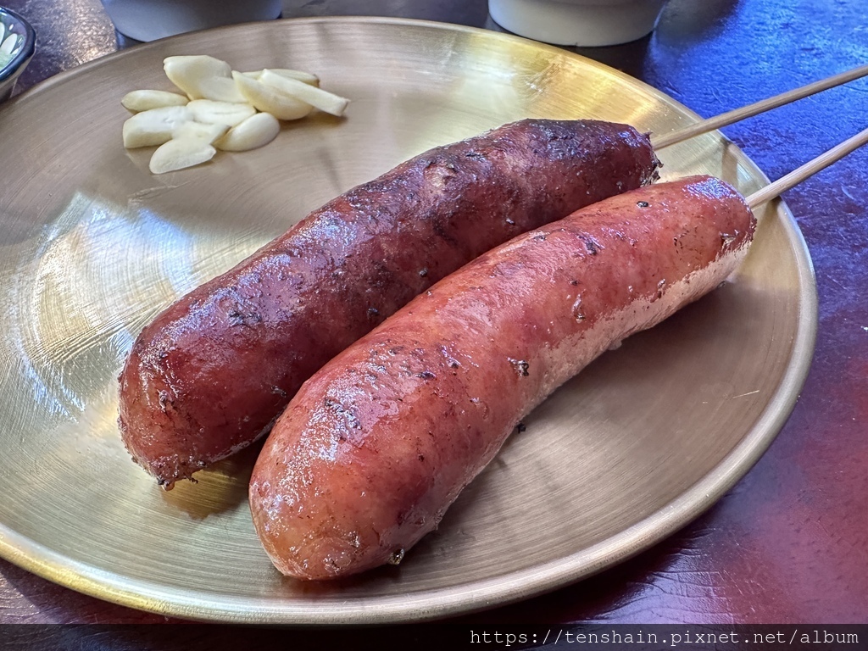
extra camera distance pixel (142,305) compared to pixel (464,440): 4.6 cm
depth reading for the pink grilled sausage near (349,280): 18.9 cm
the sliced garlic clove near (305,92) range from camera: 26.4 cm
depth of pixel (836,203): 25.3 cm
